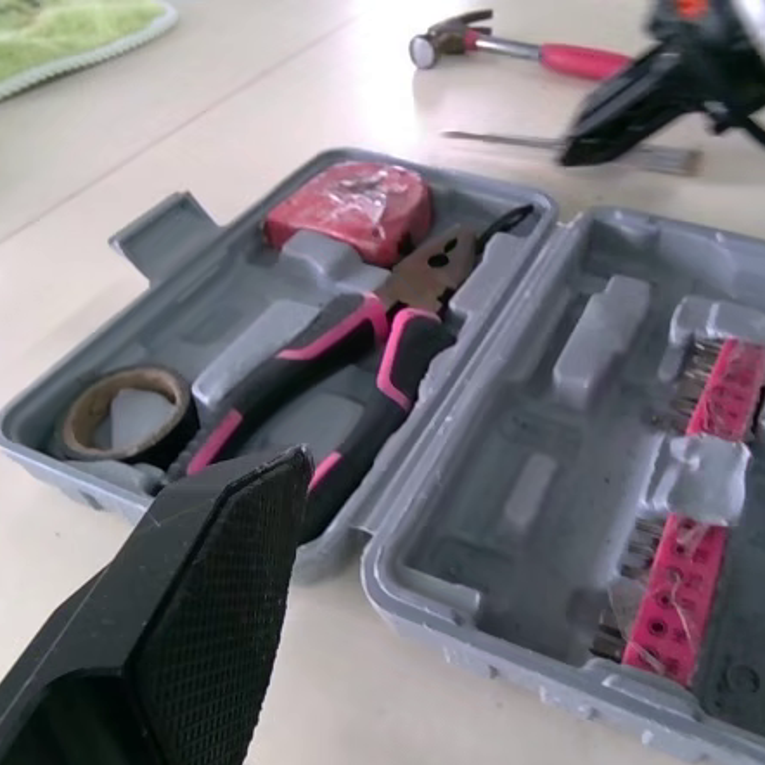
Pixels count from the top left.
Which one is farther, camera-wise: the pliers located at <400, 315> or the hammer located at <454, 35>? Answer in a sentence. Of the two, the pliers located at <400, 315> and the hammer located at <454, 35>, the farther is the hammer.
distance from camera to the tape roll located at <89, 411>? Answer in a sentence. The tape roll located at <89, 411> is at a depth of 22.2 cm.
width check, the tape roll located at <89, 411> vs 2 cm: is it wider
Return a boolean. true
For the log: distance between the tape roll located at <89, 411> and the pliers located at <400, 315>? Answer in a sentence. The 3D distance between the tape roll located at <89, 411> and the pliers located at <400, 315> comes to 10.6 cm.
